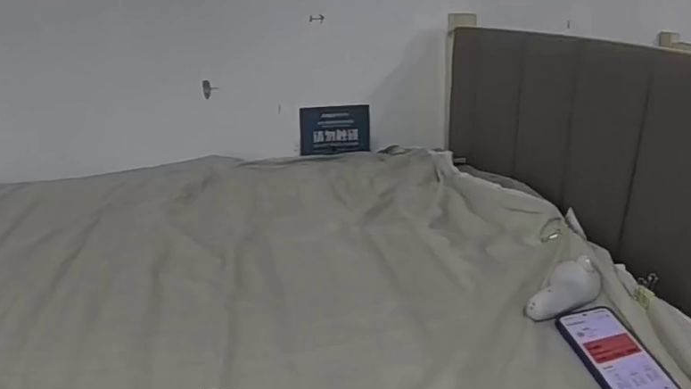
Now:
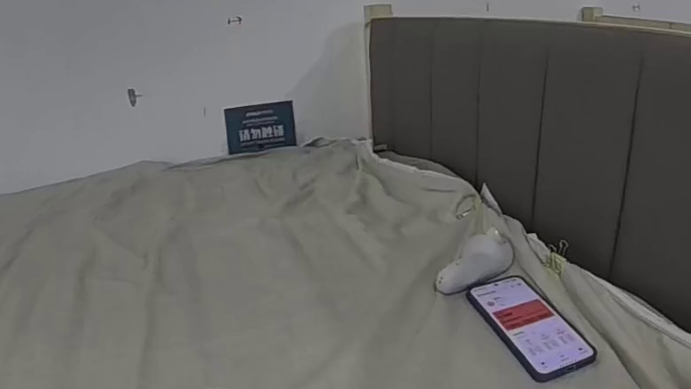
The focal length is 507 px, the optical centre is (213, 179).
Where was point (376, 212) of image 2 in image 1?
[460, 229]
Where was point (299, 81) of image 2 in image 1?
[377, 85]
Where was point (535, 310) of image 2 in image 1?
[623, 345]
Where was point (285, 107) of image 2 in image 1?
[362, 111]
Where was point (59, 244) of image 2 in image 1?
[129, 237]
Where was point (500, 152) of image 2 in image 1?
[590, 177]
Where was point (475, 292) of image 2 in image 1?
[565, 321]
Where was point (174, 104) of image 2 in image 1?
[249, 100]
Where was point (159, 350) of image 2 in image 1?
[242, 359]
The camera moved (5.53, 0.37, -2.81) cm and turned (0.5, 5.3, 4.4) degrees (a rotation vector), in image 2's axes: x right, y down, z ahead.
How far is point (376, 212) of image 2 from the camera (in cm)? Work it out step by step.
Same point in image 1: (460, 229)
Lens distortion: too large to triangulate
Depth ≈ 76.6 cm
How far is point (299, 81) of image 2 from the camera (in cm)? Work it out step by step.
Same point in image 1: (377, 85)
Lens distortion: too large to triangulate
Depth ≈ 125.1 cm
